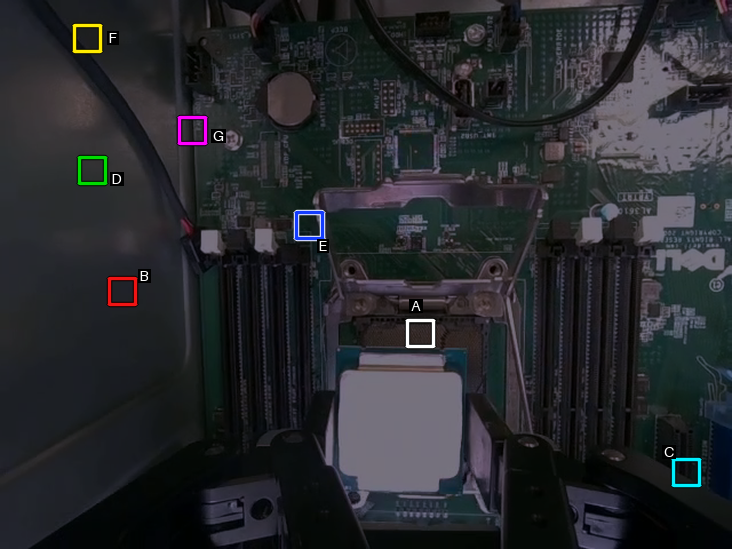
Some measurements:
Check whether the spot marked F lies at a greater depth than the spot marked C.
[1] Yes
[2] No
[2]

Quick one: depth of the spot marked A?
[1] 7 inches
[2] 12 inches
[1]

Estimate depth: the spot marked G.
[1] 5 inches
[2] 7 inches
[2]

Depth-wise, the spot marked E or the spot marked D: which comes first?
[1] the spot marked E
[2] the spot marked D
[2]

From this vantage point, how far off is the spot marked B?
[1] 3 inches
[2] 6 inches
[2]

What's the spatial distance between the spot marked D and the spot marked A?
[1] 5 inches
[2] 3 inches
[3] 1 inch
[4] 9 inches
[1]

